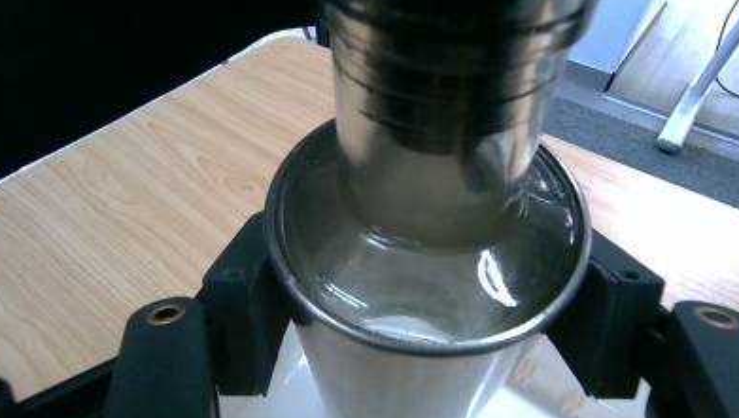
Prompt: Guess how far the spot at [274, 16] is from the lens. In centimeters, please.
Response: approx. 101.7 centimetres

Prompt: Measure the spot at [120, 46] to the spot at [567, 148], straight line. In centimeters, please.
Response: approx. 95.1 centimetres

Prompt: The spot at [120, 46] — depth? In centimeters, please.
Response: approx. 89.7 centimetres

